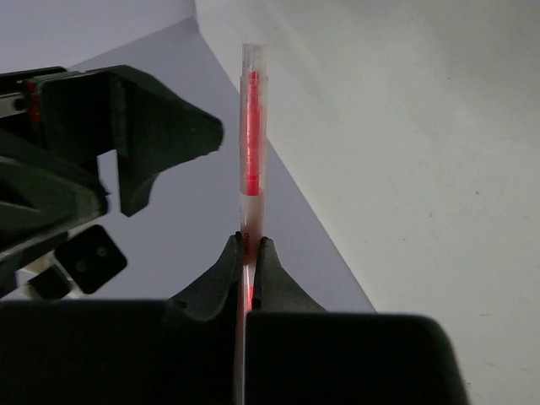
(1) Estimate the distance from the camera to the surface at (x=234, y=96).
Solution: about 29.8 in
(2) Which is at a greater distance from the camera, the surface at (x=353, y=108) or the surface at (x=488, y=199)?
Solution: the surface at (x=353, y=108)
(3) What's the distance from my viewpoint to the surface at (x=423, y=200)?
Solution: about 13.9 in
